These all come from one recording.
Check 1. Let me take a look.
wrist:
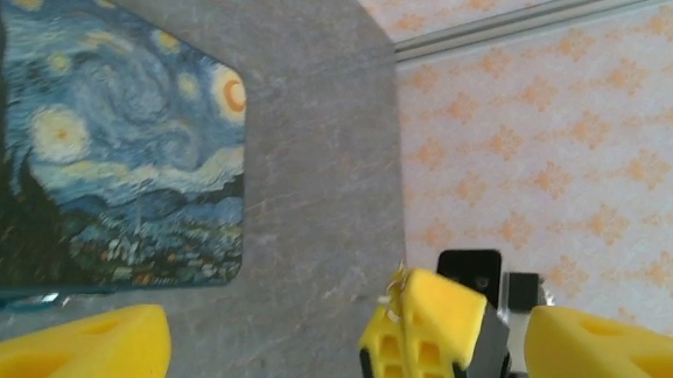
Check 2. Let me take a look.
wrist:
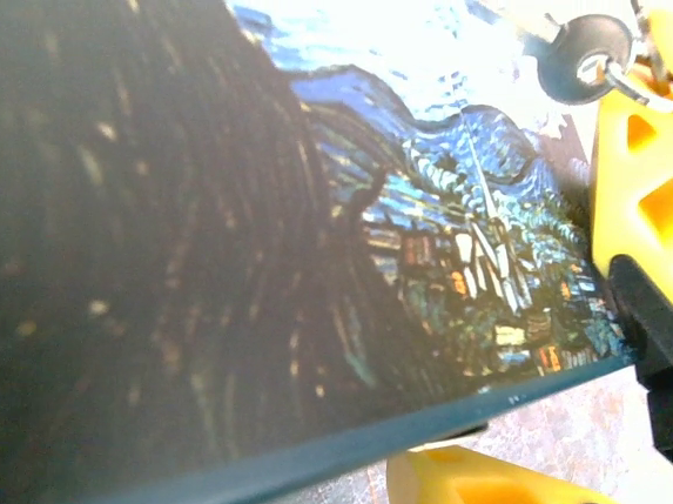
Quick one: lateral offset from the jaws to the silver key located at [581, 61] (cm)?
4.4 right
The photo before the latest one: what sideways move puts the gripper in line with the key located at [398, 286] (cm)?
2.1 right
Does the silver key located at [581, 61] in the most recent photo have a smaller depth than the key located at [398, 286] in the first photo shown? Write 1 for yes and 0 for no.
1
